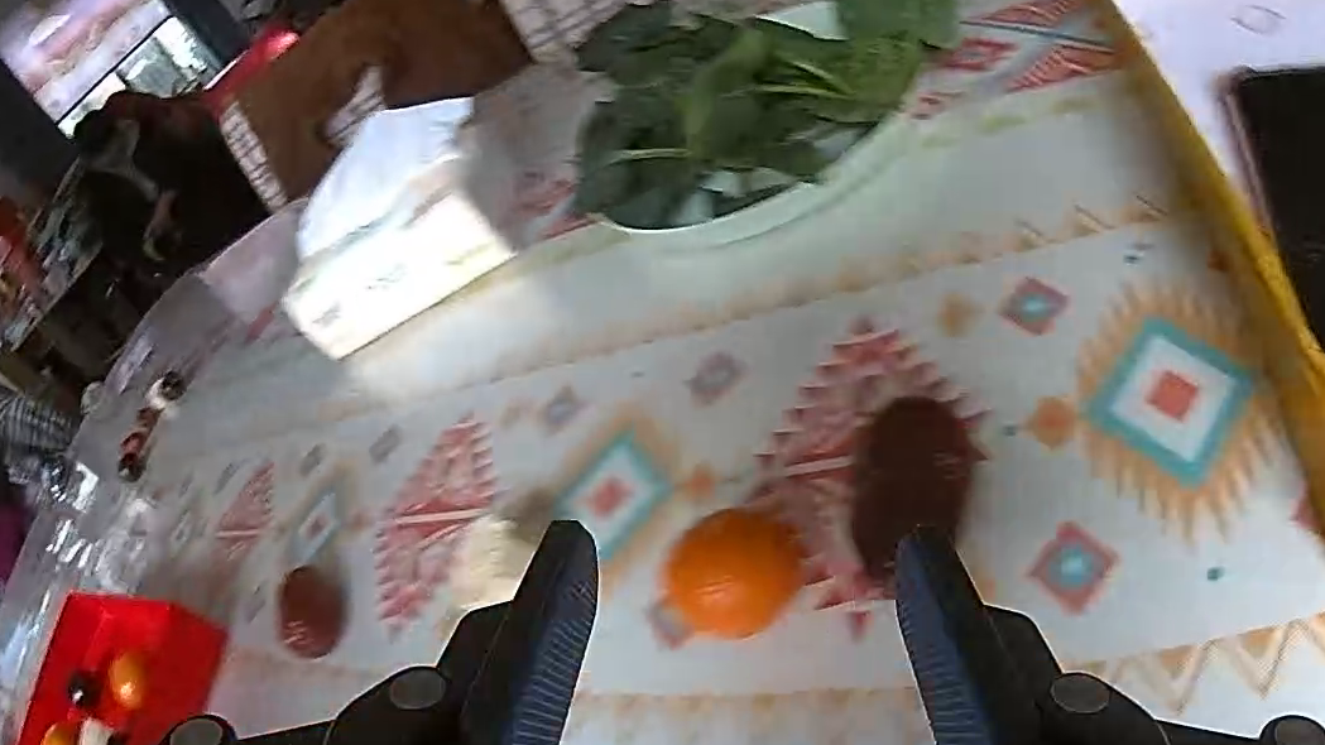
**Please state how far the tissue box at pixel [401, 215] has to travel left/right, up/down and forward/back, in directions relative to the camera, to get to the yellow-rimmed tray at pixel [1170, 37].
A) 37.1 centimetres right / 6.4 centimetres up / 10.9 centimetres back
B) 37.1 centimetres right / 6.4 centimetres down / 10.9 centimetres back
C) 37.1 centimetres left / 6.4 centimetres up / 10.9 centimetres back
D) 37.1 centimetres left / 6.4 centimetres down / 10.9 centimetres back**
A

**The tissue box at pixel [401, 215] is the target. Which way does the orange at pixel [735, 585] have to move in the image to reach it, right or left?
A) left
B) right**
A

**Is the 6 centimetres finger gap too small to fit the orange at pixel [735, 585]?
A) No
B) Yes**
A

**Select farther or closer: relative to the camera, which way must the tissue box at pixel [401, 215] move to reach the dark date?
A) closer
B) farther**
A

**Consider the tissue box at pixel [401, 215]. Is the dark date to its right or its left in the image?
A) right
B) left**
A

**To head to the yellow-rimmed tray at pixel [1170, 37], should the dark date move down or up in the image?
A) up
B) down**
A

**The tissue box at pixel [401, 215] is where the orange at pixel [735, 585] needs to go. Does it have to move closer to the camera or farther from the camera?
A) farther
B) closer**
A

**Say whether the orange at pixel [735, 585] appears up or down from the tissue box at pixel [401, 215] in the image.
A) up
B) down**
B

